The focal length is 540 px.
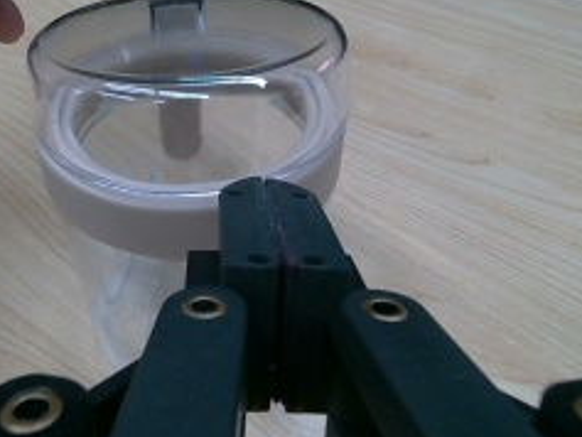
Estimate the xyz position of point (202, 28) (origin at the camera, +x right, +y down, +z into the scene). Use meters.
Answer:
(-0.026, -0.056, 0.152)

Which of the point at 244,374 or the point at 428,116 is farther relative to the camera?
the point at 428,116

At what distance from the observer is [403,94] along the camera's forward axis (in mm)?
317

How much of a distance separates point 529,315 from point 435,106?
139mm

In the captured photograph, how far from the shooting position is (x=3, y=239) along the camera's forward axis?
0.217 metres

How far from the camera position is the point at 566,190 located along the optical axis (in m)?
0.266

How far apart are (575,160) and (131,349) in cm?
23.2

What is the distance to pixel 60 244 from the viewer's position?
21.7cm

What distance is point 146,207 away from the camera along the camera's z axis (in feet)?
0.314

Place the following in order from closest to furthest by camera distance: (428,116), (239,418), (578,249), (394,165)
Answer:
1. (239,418)
2. (578,249)
3. (394,165)
4. (428,116)

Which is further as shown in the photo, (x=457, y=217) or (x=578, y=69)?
(x=578, y=69)

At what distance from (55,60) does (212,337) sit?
89mm

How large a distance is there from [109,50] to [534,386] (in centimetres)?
17.2

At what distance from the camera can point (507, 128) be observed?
29.9cm

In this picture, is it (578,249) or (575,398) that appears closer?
(575,398)

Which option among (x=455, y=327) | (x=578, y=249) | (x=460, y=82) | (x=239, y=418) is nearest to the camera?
(x=239, y=418)

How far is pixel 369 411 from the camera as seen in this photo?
6.5 cm

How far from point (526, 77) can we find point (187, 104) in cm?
28.1

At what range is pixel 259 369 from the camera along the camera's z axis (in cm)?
8.1

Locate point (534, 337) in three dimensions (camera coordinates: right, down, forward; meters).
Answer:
(0.086, 0.043, 0.206)

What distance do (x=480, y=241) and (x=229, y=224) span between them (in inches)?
6.80

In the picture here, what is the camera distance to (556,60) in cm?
35.5

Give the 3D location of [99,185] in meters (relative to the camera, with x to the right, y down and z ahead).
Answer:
(-0.036, -0.006, 0.095)
